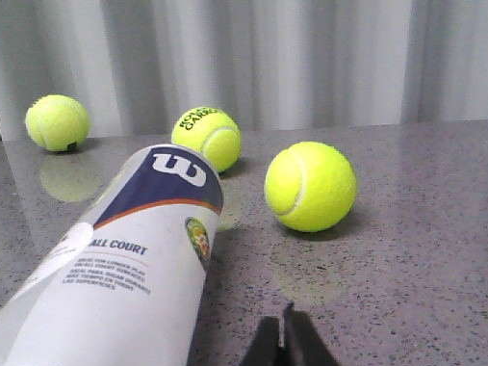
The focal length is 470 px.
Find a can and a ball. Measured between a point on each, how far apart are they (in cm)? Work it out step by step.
Can: pixel (116, 300), depth ~ 16.8 cm
Ball: pixel (310, 188), depth ~ 31.4 cm
Difference across the image ~ 9.2 cm
Depth difference = 31.4 - 16.8 = 14.6 cm
Distance = sqrt(difference across the image**2 + depth difference**2) = sqrt(9.2**2 + 14.6**2) = 17.3 cm
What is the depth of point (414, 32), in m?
0.573
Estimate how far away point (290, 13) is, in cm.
56.1
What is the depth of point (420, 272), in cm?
28.8
